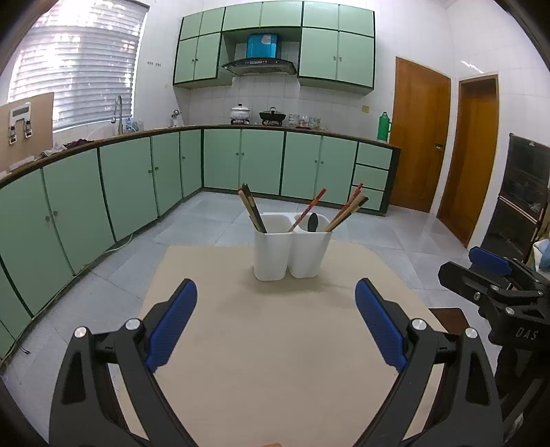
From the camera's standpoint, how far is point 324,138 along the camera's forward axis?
192.0cm

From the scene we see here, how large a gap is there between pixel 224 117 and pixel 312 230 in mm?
2675

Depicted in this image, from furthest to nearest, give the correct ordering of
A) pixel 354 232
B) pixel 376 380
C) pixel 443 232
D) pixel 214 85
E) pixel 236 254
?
pixel 214 85 > pixel 443 232 > pixel 354 232 > pixel 236 254 > pixel 376 380

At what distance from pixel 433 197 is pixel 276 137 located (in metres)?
2.366

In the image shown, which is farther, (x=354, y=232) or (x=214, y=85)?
(x=214, y=85)

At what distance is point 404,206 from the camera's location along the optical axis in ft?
8.513

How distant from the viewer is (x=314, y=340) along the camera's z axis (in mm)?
299

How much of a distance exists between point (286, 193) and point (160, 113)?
1808 millimetres

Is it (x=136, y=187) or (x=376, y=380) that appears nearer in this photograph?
(x=376, y=380)

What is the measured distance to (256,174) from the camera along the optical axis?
2.243 meters

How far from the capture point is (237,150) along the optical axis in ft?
7.073

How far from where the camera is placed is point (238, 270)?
17.54 inches

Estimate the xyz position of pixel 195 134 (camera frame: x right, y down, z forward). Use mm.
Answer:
(-876, -980, 2014)

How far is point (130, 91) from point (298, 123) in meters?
1.824

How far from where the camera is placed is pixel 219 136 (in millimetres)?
2118

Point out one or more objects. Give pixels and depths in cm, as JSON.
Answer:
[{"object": "green flask", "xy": [384, 126], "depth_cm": 189.2}, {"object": "white two-cup holder", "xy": [292, 254], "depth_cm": 41.0}, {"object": "black wok", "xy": [272, 116], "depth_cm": 210.3}, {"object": "beige table", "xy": [275, 344], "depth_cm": 29.1}, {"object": "white pot", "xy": [240, 112], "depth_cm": 214.5}, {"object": "dark spoon", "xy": [311, 222], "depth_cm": 43.4}]

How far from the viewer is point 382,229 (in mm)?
1861

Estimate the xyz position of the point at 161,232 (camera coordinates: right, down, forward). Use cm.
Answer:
(-91.6, 5.9, 149.8)
